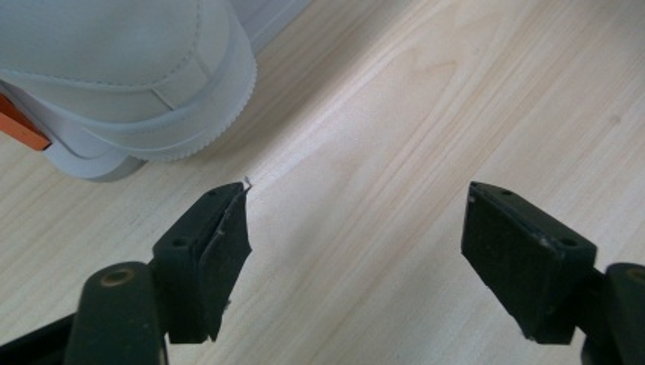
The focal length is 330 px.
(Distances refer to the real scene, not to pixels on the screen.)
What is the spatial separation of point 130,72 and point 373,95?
11.8 centimetres

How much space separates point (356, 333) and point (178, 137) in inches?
4.74

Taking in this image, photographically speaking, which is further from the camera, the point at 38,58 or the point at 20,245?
the point at 20,245

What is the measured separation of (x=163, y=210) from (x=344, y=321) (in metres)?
0.105

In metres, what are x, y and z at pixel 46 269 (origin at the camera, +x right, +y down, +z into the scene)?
(-0.134, 0.043, 0.159)

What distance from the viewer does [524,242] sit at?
0.240ft

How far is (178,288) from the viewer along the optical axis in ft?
0.222

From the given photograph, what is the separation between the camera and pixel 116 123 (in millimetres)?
116

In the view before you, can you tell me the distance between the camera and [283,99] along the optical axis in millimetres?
175

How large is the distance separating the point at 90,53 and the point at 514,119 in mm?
189

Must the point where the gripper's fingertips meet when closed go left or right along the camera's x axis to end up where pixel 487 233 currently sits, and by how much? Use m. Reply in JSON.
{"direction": "right", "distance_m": 0.033}

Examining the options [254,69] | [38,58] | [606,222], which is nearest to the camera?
[38,58]

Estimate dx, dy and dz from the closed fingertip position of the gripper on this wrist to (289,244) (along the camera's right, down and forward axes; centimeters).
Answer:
(-2.6, 2.4, 5.2)

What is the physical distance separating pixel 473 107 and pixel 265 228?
0.128 meters

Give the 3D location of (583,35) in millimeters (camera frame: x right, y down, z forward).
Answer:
(149, -83, 185)

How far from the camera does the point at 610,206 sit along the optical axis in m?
0.171

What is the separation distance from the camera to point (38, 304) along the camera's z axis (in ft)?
0.514

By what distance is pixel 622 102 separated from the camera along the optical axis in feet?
0.590

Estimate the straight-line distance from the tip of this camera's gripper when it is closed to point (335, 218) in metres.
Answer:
0.056

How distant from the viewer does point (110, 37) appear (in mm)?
84

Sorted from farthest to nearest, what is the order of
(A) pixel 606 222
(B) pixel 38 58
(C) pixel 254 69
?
(A) pixel 606 222
(C) pixel 254 69
(B) pixel 38 58

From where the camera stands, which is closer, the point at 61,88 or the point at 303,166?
the point at 61,88

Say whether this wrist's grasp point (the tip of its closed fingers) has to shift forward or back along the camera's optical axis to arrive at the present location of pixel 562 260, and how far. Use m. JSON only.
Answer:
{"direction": "back", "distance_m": 0.048}

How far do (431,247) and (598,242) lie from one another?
88 mm

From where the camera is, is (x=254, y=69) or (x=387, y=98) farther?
(x=387, y=98)

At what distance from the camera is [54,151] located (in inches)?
6.11

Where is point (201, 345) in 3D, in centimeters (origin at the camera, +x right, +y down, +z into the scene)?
(-5.7, 7.8, 15.6)
